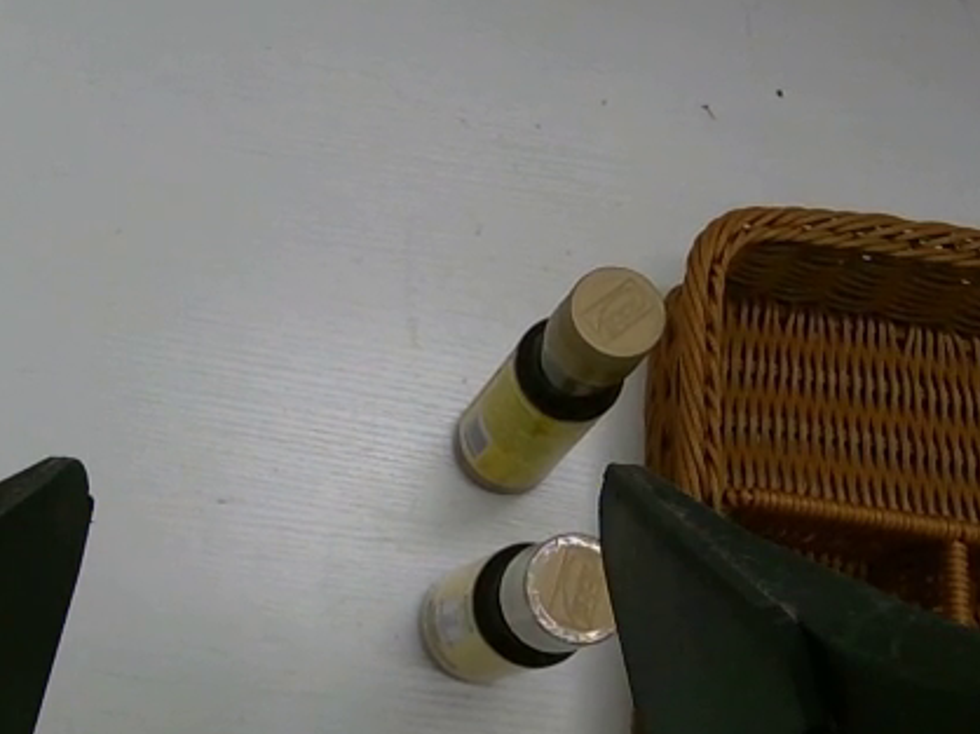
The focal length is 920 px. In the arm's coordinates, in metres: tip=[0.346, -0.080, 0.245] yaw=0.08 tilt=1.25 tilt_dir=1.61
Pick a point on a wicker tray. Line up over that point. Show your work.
Wicker tray: pixel (896, 395)
Going straight down, the gripper lands at: (294, 630)
Offset right in the picture ≈ 0.268 m
Offset up in the picture ≈ 0.104 m
Picture right, in the arm's axes = (cos(yaw), sin(yaw)) = (cos(0.08), sin(0.08)) = (0.997, 0.080)
Picture up, in the arm's axes = (-sin(yaw), cos(yaw)) = (-0.080, 0.997)
Move = offset right · picture right + offset up · picture up = 0.268 · (0.997, 0.080) + 0.104 · (-0.080, 0.997) = (0.259, 0.125) m
New position = tip + move = (0.346, -0.080) + (0.259, 0.125) = (0.605, 0.045) m
Length of the move = √(0.259² + 0.125²) = 0.288 m
Lined up before the move (within 0.02 m)? 0.288 ≥ 0.02, so no
